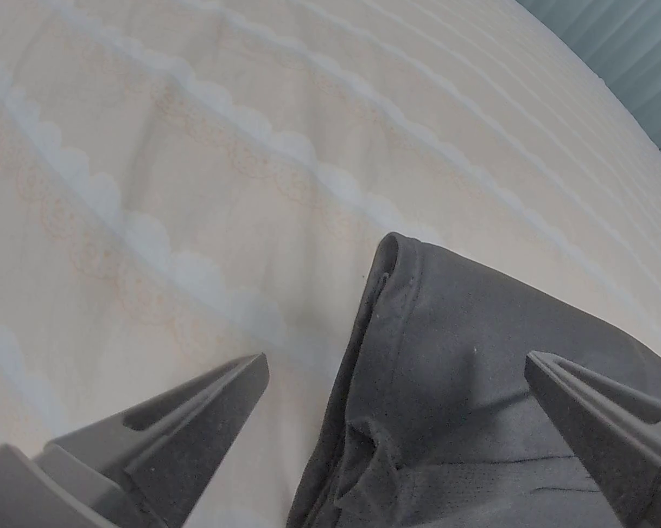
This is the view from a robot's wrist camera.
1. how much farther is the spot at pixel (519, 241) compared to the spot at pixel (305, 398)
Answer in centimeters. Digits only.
6
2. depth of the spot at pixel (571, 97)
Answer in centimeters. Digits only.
33
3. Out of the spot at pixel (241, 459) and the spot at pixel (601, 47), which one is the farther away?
spot at pixel (601, 47)
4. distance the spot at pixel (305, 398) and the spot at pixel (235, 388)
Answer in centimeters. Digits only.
3
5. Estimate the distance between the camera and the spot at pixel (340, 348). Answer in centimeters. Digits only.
12
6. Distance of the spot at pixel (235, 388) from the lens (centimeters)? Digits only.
8
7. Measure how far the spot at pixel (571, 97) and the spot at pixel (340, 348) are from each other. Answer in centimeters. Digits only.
57
